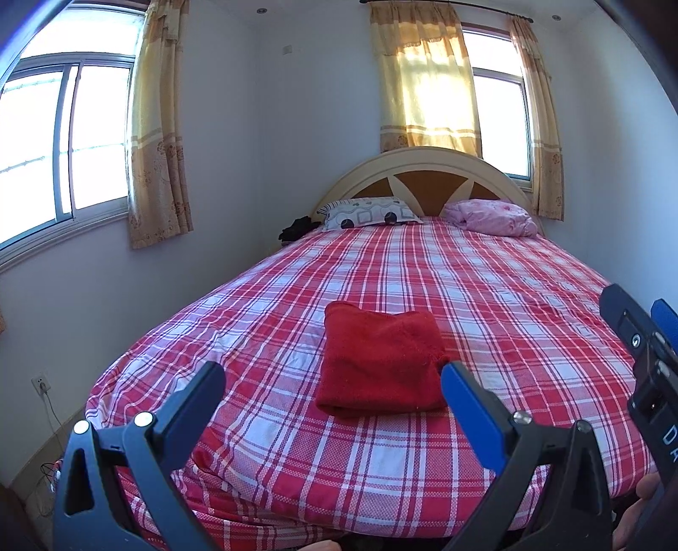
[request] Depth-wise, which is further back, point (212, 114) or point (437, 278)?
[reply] point (212, 114)
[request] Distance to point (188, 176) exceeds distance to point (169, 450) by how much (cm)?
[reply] 129.2 centimeters
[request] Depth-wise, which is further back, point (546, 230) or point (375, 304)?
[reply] point (546, 230)
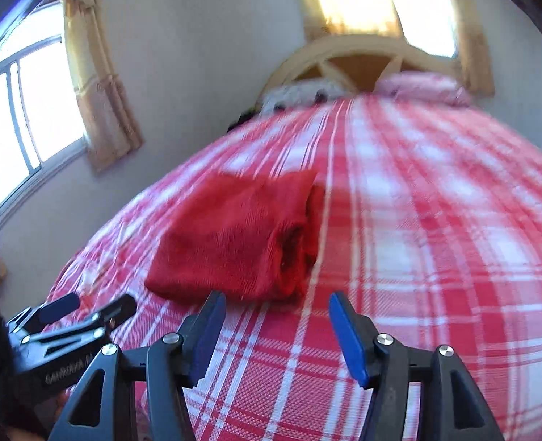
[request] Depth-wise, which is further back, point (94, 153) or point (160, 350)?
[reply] point (94, 153)
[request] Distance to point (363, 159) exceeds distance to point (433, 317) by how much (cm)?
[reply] 29.0 centimeters
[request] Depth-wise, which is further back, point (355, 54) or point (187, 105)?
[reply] point (187, 105)
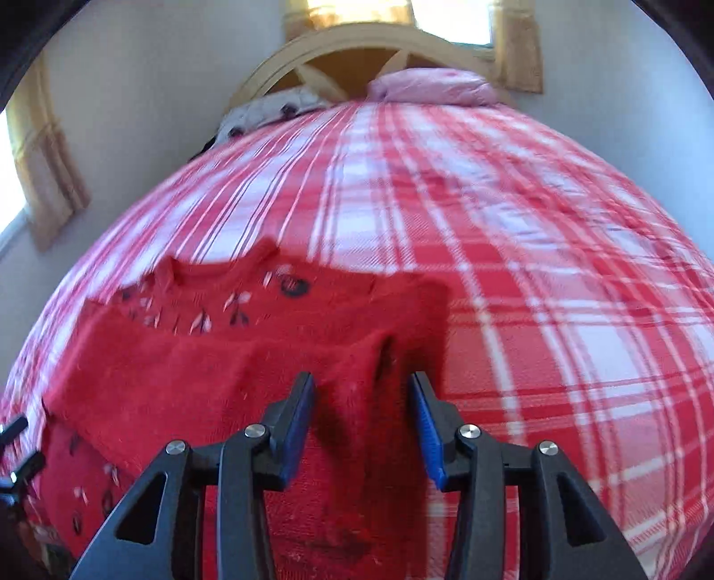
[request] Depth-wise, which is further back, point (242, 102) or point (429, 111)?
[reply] point (242, 102)
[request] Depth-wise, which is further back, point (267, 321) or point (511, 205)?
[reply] point (511, 205)
